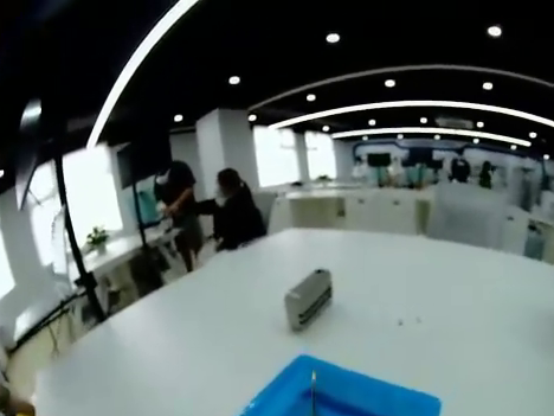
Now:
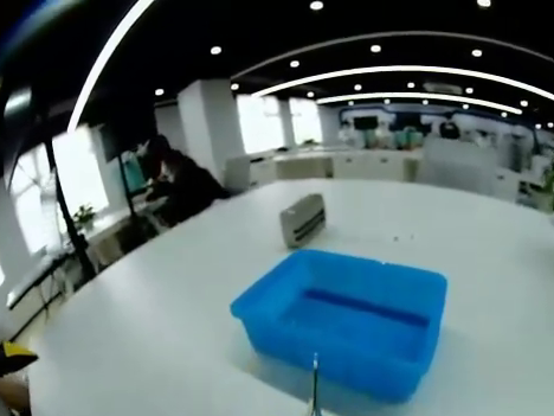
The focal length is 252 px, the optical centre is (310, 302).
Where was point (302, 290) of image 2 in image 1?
[302, 393]
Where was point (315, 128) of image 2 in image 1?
[330, 163]
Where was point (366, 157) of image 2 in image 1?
[378, 197]
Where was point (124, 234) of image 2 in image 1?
[136, 262]
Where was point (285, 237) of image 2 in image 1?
[290, 320]
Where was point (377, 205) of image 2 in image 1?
[386, 272]
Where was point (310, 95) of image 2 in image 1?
[326, 129]
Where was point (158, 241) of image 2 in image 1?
[165, 293]
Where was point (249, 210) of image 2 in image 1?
[257, 266]
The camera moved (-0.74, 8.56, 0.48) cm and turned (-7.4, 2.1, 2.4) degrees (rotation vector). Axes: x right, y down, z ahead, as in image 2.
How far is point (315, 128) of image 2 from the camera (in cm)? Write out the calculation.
Same point in image 1: (330, 163)
Lens distortion: too large to triangulate
Depth ≈ 516.4 cm
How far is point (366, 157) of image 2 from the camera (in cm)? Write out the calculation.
Same point in image 1: (378, 197)
Lens distortion: too large to triangulate
Depth ≈ 212.9 cm
